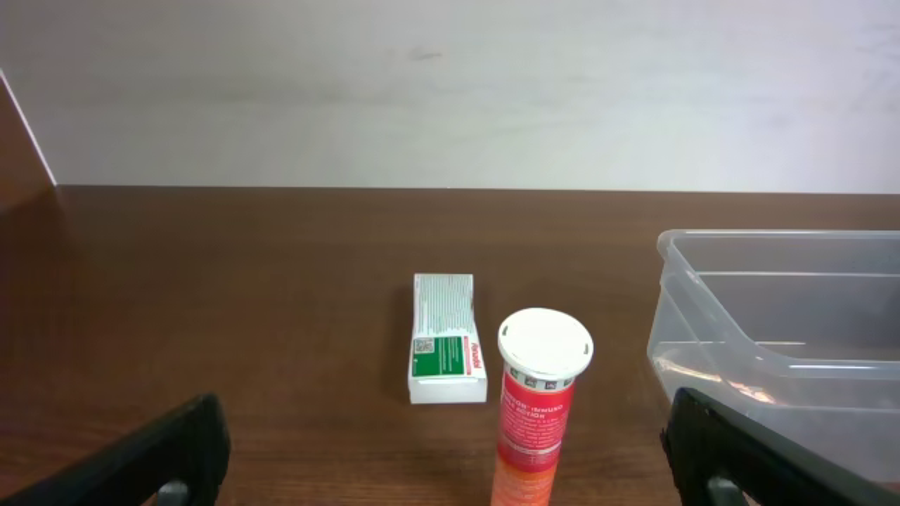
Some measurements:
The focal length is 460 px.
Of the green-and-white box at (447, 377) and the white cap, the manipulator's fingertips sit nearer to the white cap.
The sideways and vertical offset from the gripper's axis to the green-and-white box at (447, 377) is 0.1 cm left and 12.9 cm down.
